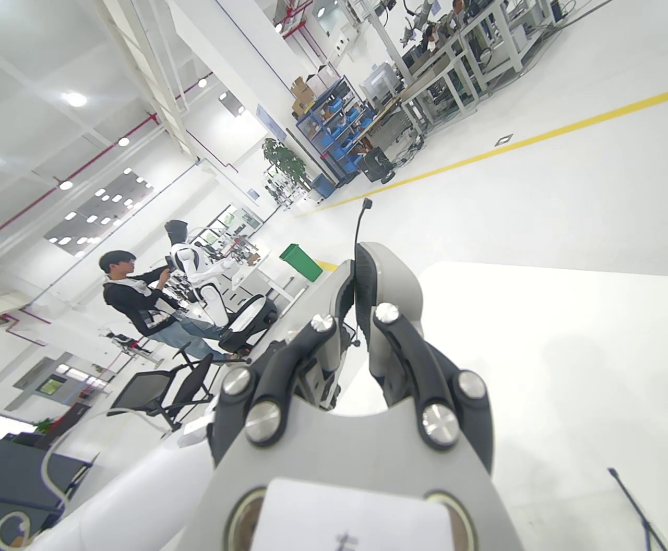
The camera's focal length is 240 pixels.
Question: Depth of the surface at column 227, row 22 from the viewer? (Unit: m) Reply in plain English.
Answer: I'd say 4.09 m.

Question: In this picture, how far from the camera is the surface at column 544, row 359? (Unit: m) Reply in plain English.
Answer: Close to 0.30 m.

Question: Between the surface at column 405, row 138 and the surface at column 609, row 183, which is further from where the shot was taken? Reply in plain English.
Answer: The surface at column 405, row 138 is further.

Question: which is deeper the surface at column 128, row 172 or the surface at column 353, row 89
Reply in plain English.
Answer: The surface at column 128, row 172 is more distant.

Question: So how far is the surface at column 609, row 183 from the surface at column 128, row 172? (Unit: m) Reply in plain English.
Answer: About 8.49 m, straight-line.

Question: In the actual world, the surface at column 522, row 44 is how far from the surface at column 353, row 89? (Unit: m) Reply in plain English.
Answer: Around 2.77 m, point to point.

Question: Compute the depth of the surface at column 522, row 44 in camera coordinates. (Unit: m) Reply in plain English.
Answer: Its depth is about 2.74 m.

